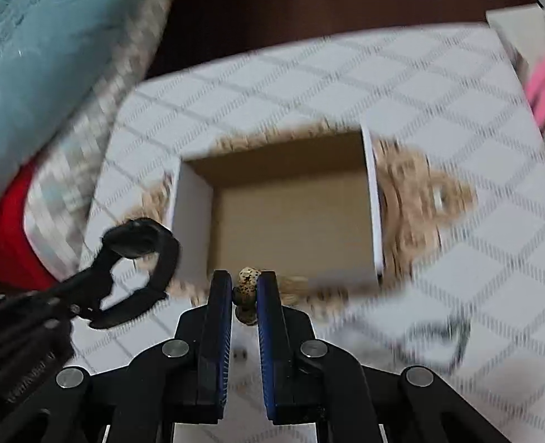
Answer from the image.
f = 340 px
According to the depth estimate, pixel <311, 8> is 1061 mm from the camera.
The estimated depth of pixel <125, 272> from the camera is 388 mm.
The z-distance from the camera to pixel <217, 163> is 330 mm.
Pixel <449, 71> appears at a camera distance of 334 mm.
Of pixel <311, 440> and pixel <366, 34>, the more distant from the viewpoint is pixel <366, 34>.
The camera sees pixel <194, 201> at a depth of 339 mm.
